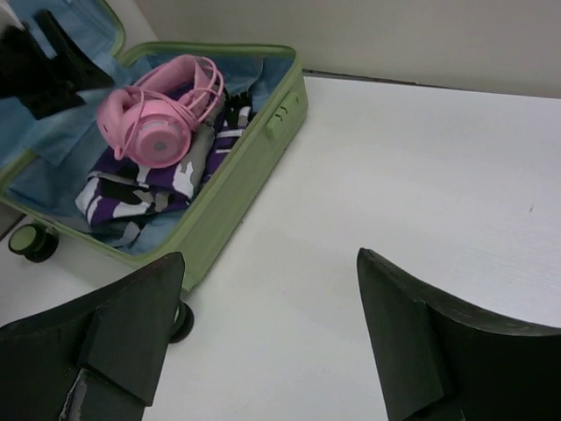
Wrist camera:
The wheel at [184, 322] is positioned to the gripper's left.
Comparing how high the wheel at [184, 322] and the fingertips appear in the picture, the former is lower.
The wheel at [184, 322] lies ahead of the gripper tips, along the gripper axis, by 93 mm.
